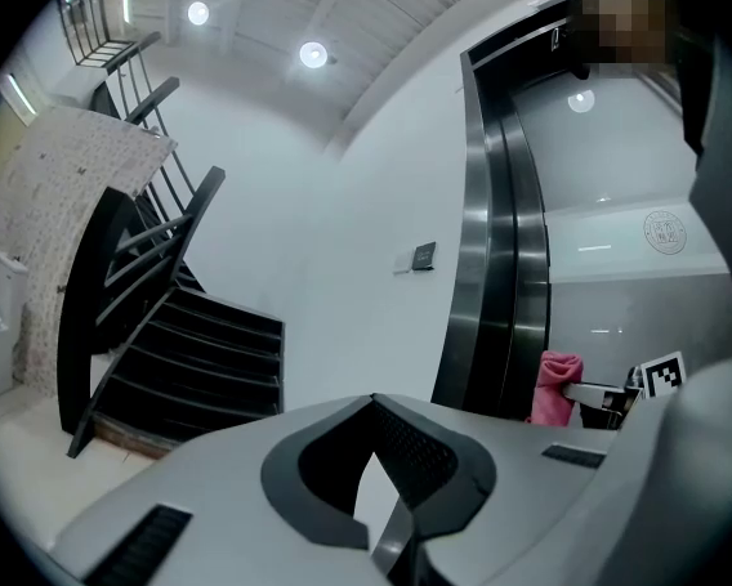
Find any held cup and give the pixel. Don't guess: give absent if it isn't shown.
absent
